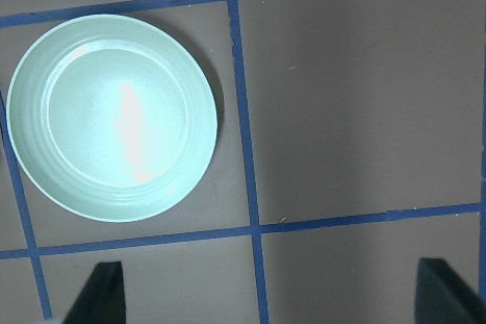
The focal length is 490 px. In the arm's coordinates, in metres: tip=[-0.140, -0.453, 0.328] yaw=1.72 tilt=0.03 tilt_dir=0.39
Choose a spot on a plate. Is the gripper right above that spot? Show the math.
Plate: at (111, 110)
Going straight down, the gripper lands at: (250, 112)
Error right in the image: about -0.135 m
Error up in the image: about 0.005 m
Image right, in the arm's axes = (cos(yaw), sin(yaw)) = (cos(1.72), sin(1.72)) = (-0.149, 0.989)
Image up, in the arm's axes = (-sin(yaw), cos(yaw)) = (-0.989, -0.149)
Move = error right * image right + error up * image up = -0.135 * (-0.149, 0.989) + 0.005 * (-0.989, -0.149) = (0.015, -0.134) m
New position = tip + move = (-0.140, -0.453) + (0.015, -0.134) = (-0.125, -0.587) m
Distance to move = sqrt(0.015^2 + (-0.134)^2) = 0.135 m
Lined up (within 0.02 m)? 0.135 >= 0.02, so no
